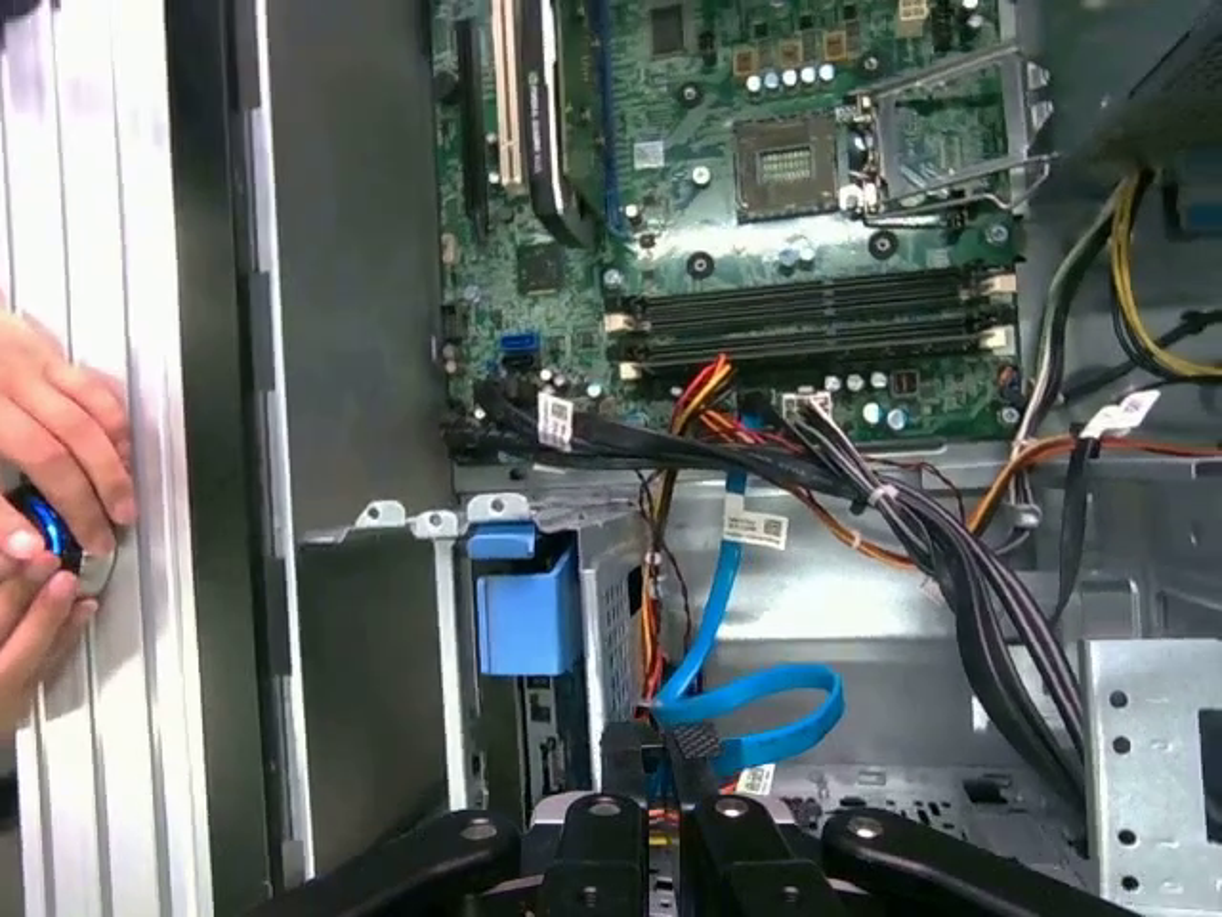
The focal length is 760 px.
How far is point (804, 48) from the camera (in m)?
0.314
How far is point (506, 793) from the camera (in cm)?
20.3
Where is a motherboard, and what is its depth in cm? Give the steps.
Position in the image: (680, 182)
Edge pixels: (442, 221), (1020, 221)
Size in the image = 1020 - 442 = 578 px
Actual size: about 24.6 cm
Depth = focal length * actual size / size in the image = 760 * 24.6 / 578 = 32.3 cm
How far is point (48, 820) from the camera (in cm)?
43.1
